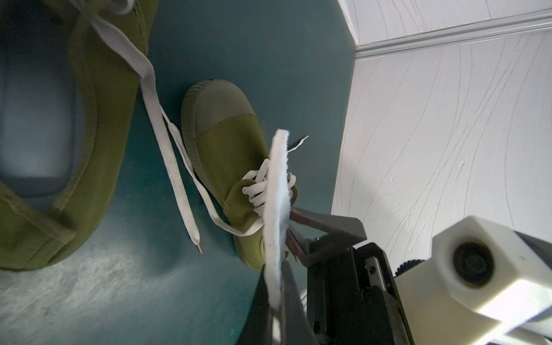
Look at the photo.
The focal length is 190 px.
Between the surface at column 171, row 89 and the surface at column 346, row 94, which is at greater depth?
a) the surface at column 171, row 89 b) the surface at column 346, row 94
b
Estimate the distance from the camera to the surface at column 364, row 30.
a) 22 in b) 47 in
a
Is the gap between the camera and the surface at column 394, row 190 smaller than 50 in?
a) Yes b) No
a
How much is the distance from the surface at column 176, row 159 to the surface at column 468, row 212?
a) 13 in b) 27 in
b
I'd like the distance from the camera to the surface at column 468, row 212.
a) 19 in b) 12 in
a
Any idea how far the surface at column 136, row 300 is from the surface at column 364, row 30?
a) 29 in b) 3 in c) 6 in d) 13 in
a
